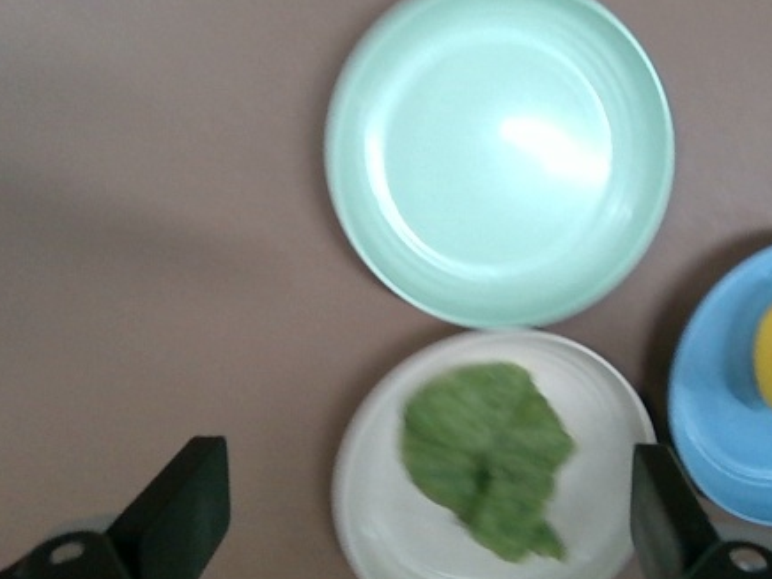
Q1. Give me the in-plane correction for aiming the gripper at the pale mint-green plate seen at [498, 151].
(1) left 24 mm / down 79 mm
(2) right 24 mm / up 79 mm
(3) left 24 mm / up 79 mm
(4) right 24 mm / down 79 mm
A1. 2

Q2. lateral delta fingertips to the dark green lettuce
(in mm)
A2. Right 18 mm.

Q3. How far must the jaws travel forward to reach the level of the pale mint-green plate seen at [498, 151]?
(1) 520 mm
(2) 244 mm
A3. 2

